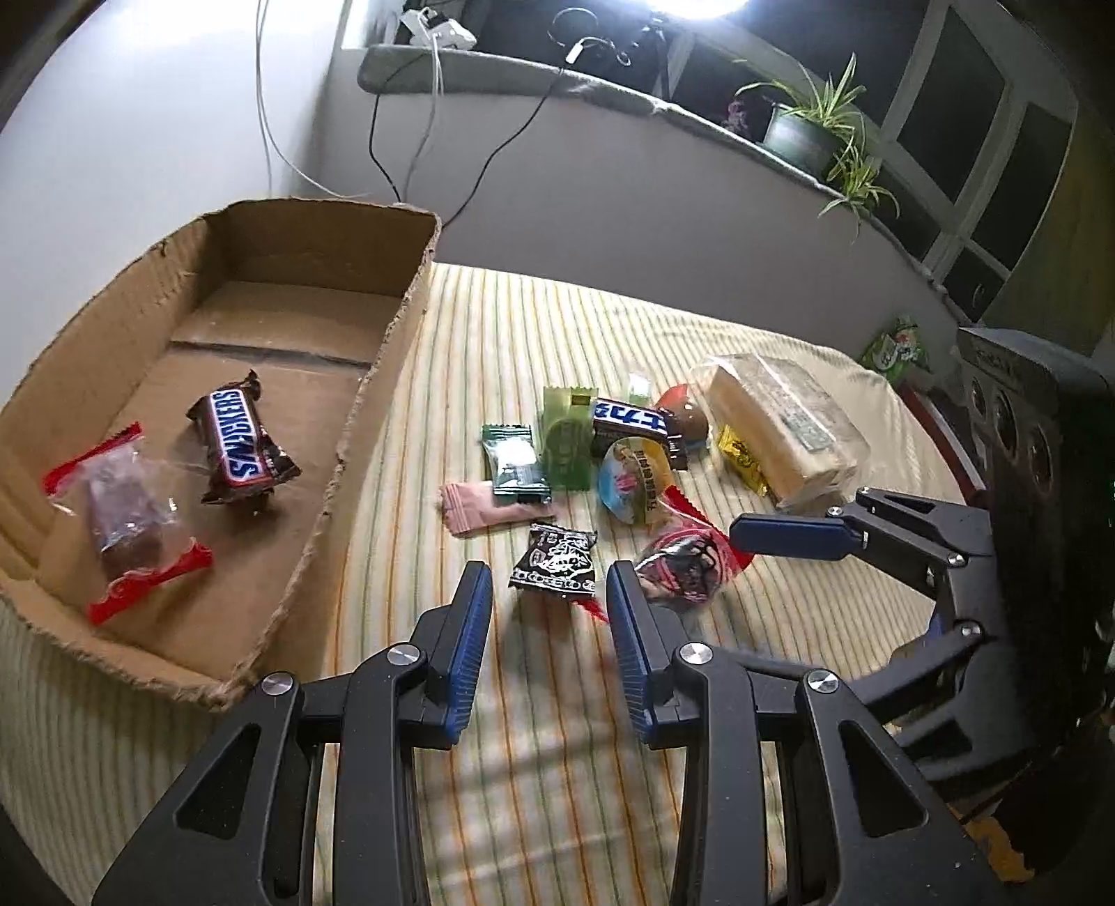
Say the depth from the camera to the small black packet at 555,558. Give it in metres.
About 0.150 metres from the camera.
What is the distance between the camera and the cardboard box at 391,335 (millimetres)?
138 millimetres or so.
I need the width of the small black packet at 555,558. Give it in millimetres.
It measures about 25 millimetres.
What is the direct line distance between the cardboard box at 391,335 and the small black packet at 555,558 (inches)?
It's about 3.8 inches.
